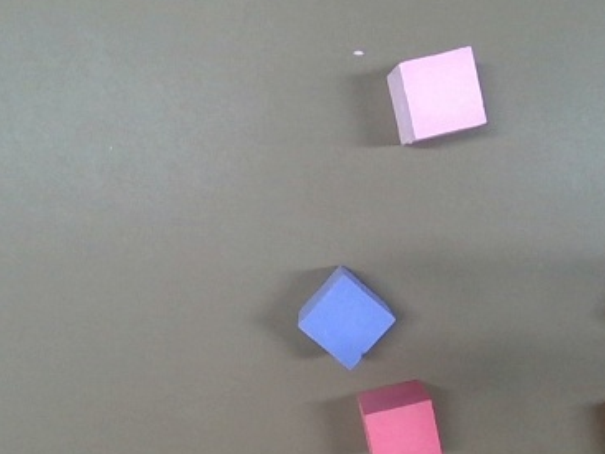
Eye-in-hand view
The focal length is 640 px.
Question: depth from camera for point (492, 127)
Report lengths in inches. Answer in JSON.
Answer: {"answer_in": 23.1}

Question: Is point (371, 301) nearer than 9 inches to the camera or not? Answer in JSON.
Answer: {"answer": false}

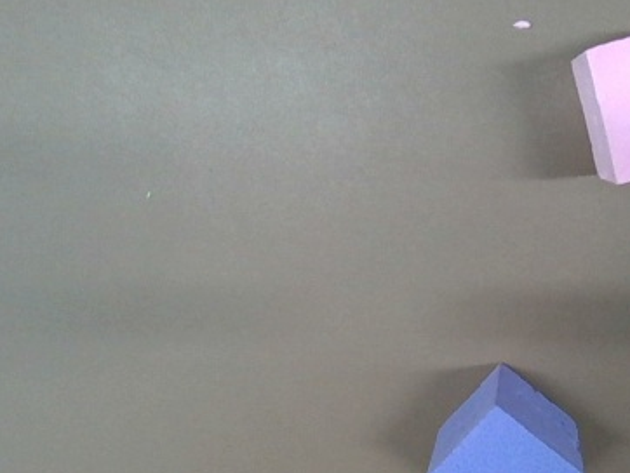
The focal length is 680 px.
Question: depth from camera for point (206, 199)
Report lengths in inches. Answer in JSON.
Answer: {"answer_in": 16.3}

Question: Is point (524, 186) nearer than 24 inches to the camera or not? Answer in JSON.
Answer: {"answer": true}

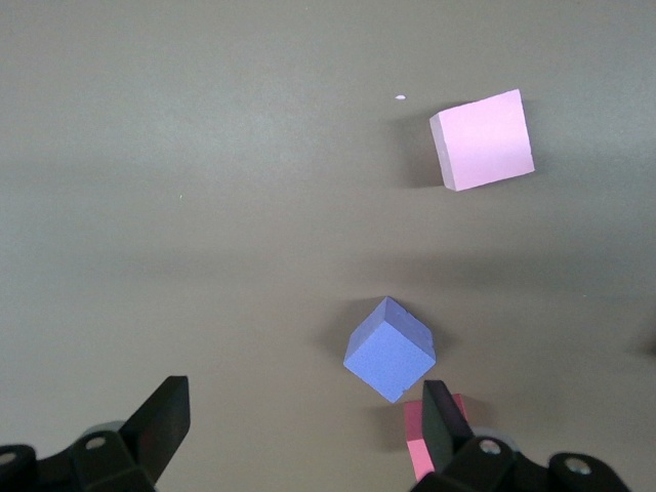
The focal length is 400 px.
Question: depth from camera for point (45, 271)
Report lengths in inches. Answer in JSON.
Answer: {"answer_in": 17.6}

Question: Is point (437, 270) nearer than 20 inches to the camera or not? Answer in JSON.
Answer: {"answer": true}

